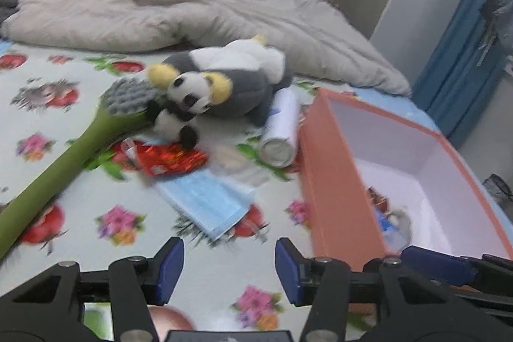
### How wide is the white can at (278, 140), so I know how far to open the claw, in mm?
52 millimeters wide.

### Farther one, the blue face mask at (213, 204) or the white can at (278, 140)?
The farther one is the white can.

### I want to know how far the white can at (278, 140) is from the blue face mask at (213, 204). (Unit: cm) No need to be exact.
Close to 15 centimeters.

